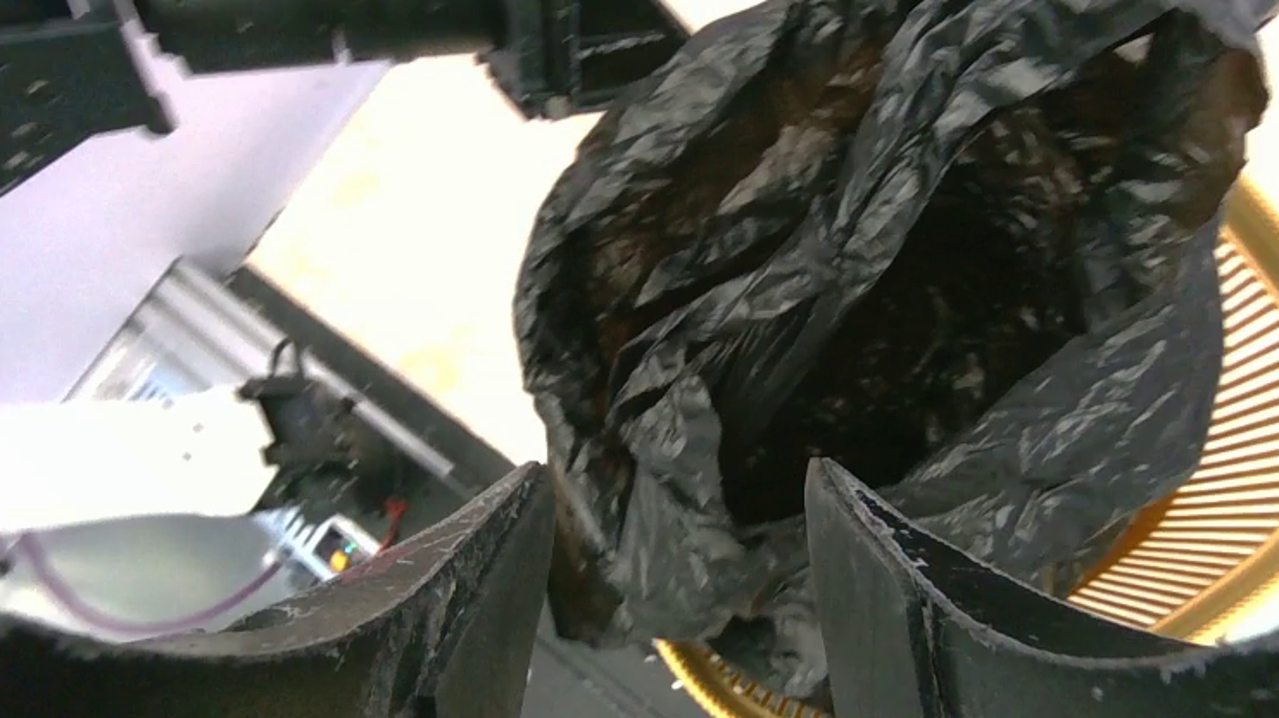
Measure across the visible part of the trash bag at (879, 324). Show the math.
Real size ≈ 21.6 cm
Endpoints: (516, 324), (1219, 324)
Size in the image = 1219 − 516 = 703 px
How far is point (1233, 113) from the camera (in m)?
0.150
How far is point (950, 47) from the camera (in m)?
0.147
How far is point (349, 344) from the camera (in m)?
0.645
